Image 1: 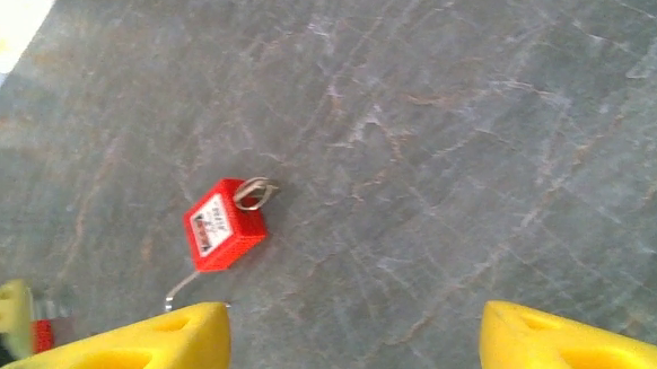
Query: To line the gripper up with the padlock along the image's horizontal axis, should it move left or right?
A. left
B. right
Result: A. left
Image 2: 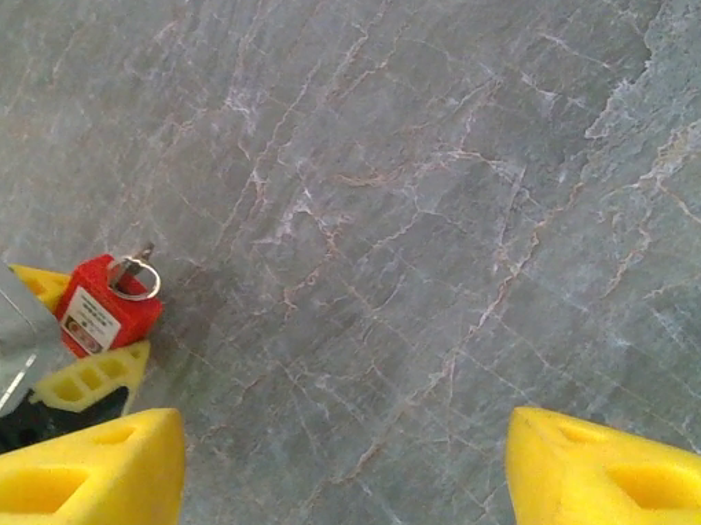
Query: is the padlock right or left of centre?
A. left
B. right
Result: A. left
